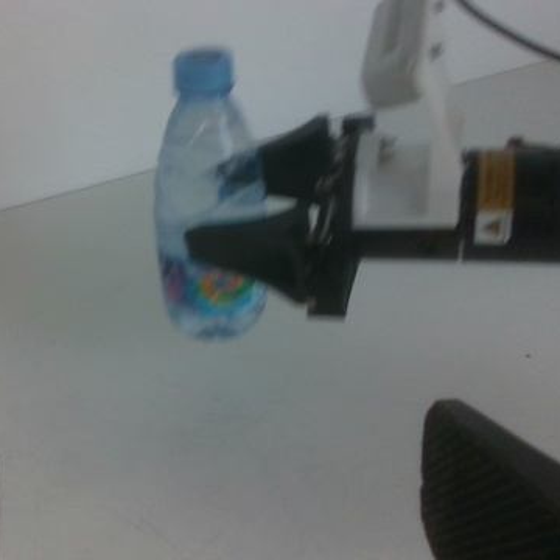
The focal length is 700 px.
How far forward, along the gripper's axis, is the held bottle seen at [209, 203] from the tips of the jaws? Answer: 27.3 centimetres
